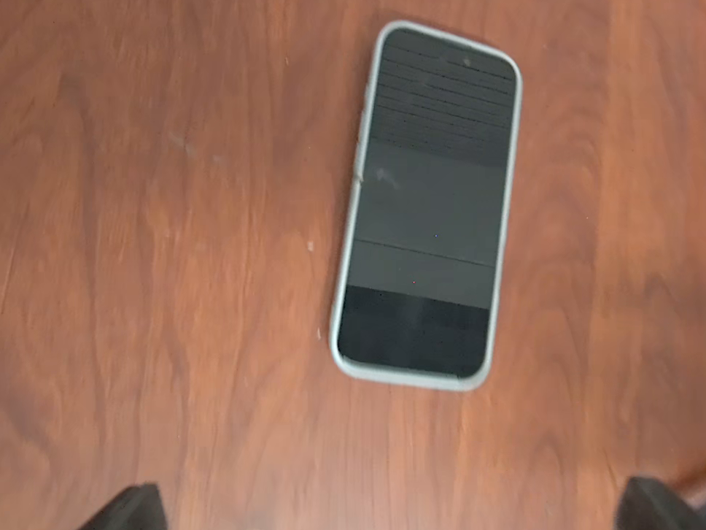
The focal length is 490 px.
Is the separation between the phone at pixel (x=414, y=318) and the tool tip below 20 cm? True or false?
Answer: true
